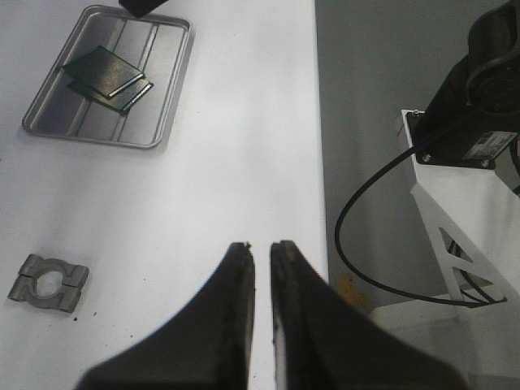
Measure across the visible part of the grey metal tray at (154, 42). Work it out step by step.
Actual size ~ 15.1 cm
Edges: (52, 67), (179, 88)
Apparent size = sqrt((179 - 52)**2 + (88 - 67)**2) = 129 px
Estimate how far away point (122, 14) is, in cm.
55.5
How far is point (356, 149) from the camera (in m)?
1.443
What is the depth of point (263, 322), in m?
0.346
